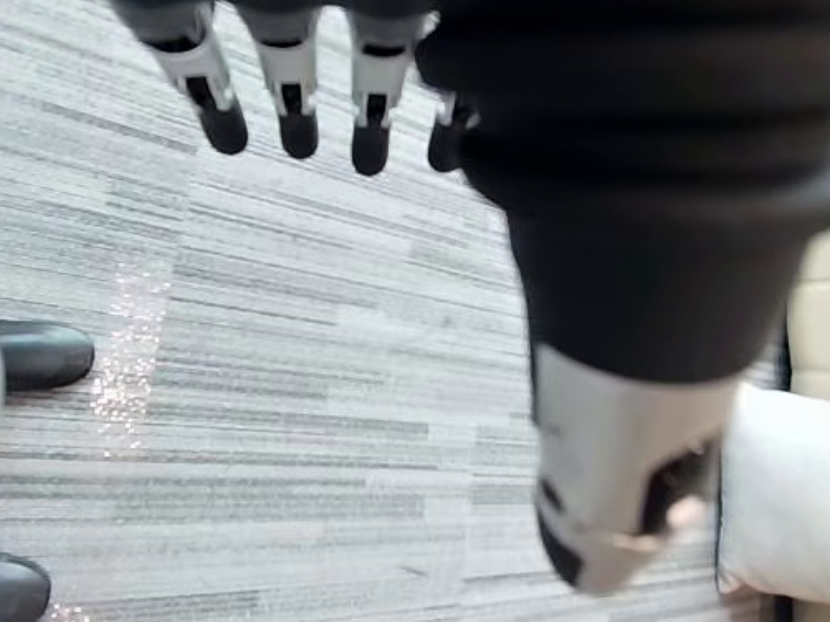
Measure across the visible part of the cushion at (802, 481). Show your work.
Real size ≈ 34.5 cm
Edge pixels: (797, 598), (806, 398)
Size in pixels = √((806 − 797)² + (598 − 398)²) = 200 px
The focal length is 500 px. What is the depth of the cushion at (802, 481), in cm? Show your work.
Distance from the camera = focal length × real size / size in pixels = 500 × 34.5 / 200 = 86.2 cm
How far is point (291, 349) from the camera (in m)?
0.623
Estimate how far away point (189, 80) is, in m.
0.141
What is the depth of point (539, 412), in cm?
9.5
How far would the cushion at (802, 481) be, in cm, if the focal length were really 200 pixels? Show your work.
Distance from the camera = focal length × real size / size in pixels = 200 × 34.5 / 200 = 34.5 cm
